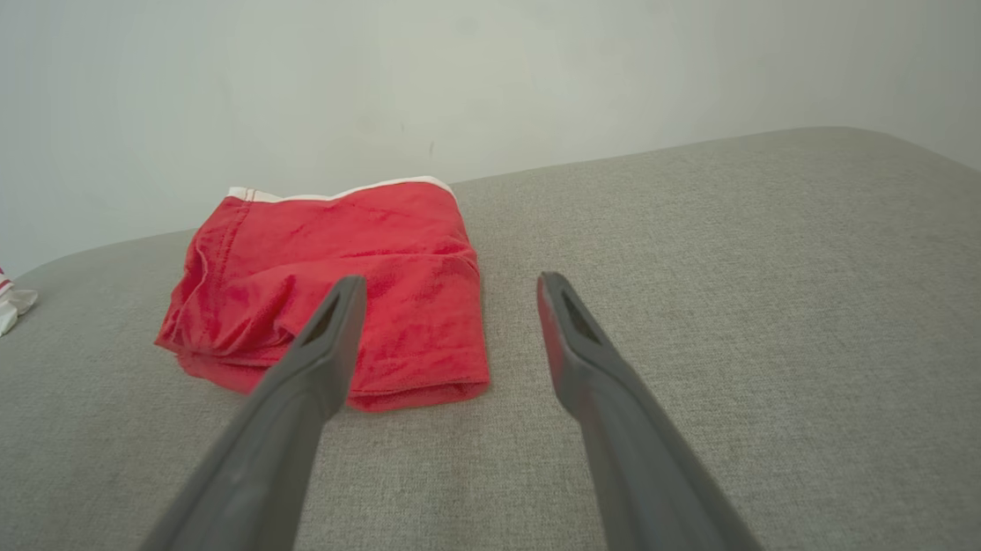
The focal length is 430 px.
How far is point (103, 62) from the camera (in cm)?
59.5
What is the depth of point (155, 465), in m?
0.220
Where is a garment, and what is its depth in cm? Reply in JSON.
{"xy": [276, 247], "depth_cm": 26.2}
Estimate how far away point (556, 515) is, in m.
0.164
